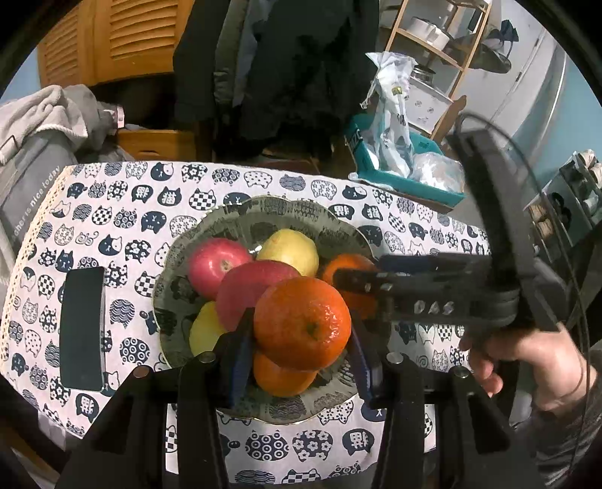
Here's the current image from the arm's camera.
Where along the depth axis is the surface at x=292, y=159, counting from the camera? about 744 millimeters
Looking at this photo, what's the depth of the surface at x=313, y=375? about 182 millimeters
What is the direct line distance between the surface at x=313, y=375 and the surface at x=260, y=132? about 484 millimeters
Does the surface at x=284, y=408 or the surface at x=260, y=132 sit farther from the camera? the surface at x=260, y=132
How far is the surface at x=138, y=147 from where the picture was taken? about 594 millimeters
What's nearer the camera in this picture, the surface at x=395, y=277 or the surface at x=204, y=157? the surface at x=395, y=277
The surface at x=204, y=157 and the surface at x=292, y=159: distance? about 310 millimeters
